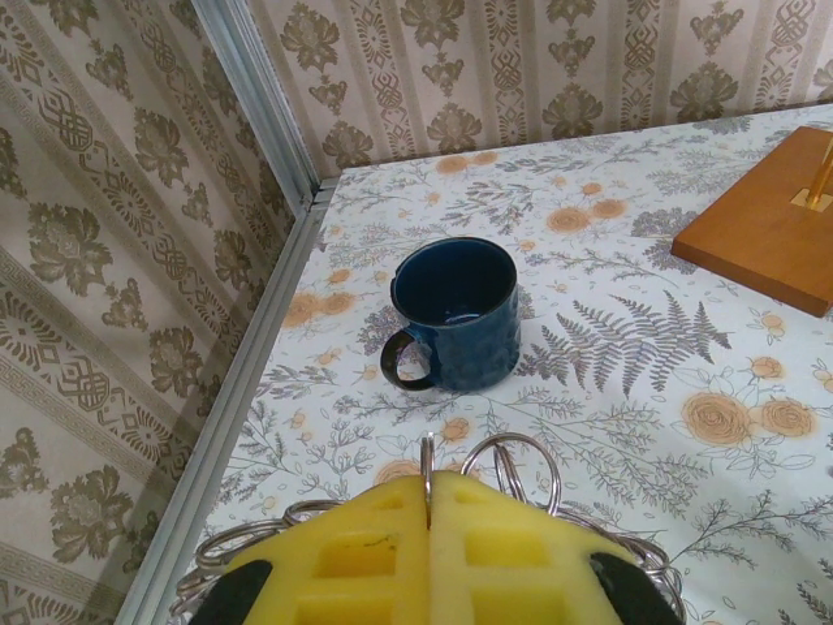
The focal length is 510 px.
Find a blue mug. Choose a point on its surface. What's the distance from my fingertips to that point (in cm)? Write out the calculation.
Where the fingertips would meet: at (430, 499), depth ≈ 9.4 cm
Blue mug: at (456, 287), depth ≈ 40.0 cm
Ahead = object depth − fingertip depth = 40.0 − 9.4 = 30.6 cm
Right of the fingertips ≈ 2.6 cm
Down from the fingertips ≈ -5.5 cm
Straight-line distance = √(ahead² + right² + down²) = √(30.6² + 2.6² + (-5.5)²) = 31.2 cm
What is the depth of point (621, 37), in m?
0.531
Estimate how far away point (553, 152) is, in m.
0.589
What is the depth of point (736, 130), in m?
0.542
